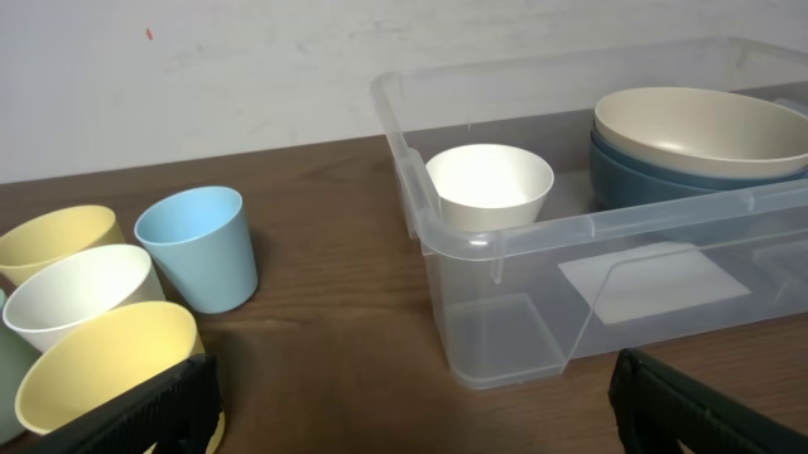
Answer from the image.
Query: From the pale yellow cup located at <73, 228>, in which camera directions and by how much does the container located at <543, 300> lie? Left/right, up/down, forward/back please. (Unit: centimeters) Use signs: + is right and down and forward.
Result: [33.7, 3.8, -10.3]
Query: To get to the blue bowl located at <702, 182>, does the white cup located at <102, 279> need to travel up or down in the frame?
Result: up
Query: in the frame, does the pale yellow cup located at <73, 228> sit left or right of the blue bowl located at <702, 182>?
Result: left
Query: Is the end effector positioned to the left of the white cup located at <102, 279>? Return a boolean.
Result: False
Query: Does pushing the gripper 30 cm ahead make its fingertips overshoot the white cup located at <102, 279>? Return a boolean.
Result: True
